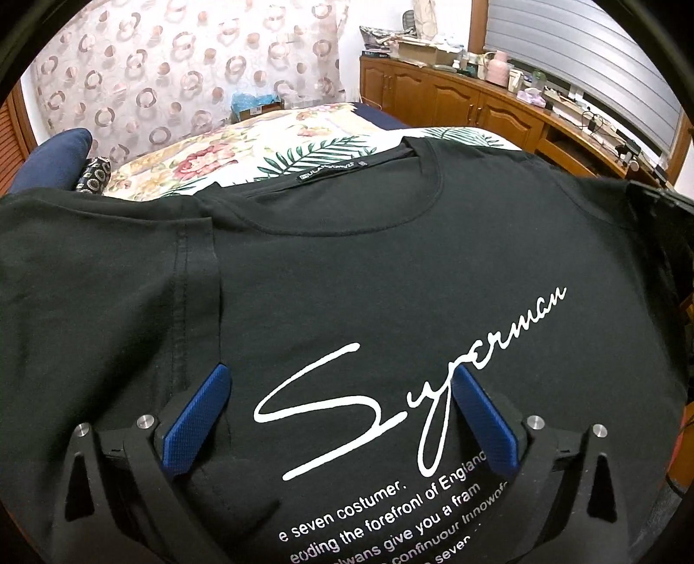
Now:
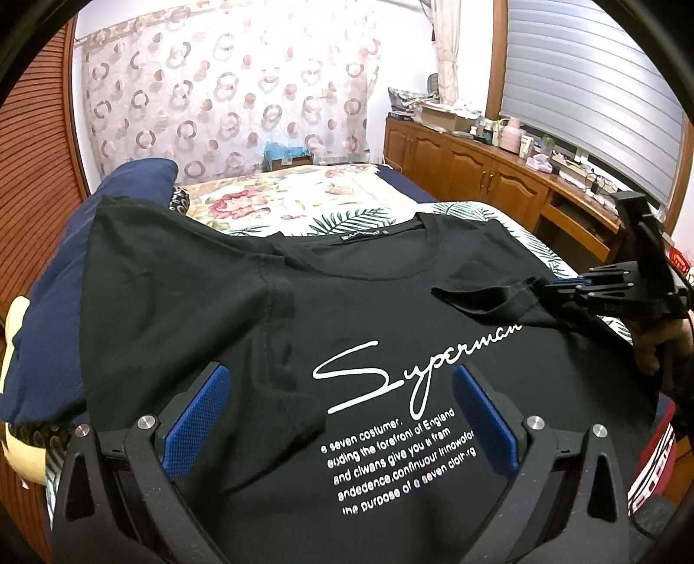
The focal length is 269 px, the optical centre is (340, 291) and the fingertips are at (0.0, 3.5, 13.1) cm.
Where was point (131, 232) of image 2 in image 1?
[4, 240]
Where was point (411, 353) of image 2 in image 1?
[415, 359]
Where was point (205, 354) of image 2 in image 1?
[93, 403]
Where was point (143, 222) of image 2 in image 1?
[20, 220]
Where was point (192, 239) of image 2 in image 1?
[82, 223]
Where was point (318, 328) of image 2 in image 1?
[262, 327]
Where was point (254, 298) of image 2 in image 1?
[156, 295]
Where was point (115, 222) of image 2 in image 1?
out of view
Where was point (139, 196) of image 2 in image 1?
[26, 187]
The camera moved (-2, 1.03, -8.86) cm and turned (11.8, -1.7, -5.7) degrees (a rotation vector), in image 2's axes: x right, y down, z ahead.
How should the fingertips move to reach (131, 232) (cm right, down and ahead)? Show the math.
Match in image 1: (4, 240)
Lens distortion: too large to triangulate
Depth ~ 14.6 cm
Right of the camera ~ -15.0 cm
Down from the camera ~ -4.2 cm
Offset = (right, down, depth) - fingertips = (-15.0, -4.2, 14.6) - (0.0, 3.5, 13.1) = (-15.0, -7.7, 1.5) cm
Would closing now pinch that exact spot? no
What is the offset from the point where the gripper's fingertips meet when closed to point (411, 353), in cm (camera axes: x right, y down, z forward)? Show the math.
Match in image 1: (415, 359)
Lens distortion: small
Corrected for the turn = (415, 359) rotated by (-11.8, 1.7, 5.7) degrees = (420, 431)
Parallax in y = 431 - 353 = 78 px
Pixels from centre = 431 - 291 = 140 px
Depth = (focal length * move down - pixels from centre * move ahead) / parallax = (269 * 1.03 - 140 * (-8.86)) / 78 = (277.07 - (-1240.4)) / 78 = 1517.47 / 78 = 19.5 cm
Right of the camera ~ 5.4 cm
Down from the camera ~ 4.7 cm
Offset = (right, down, depth) - fingertips = (5.4, 4.7, 19.5) - (0.0, 3.5, 13.1) = (5.4, 1.2, 6.4) cm
Would closing now pinch that exact spot? no
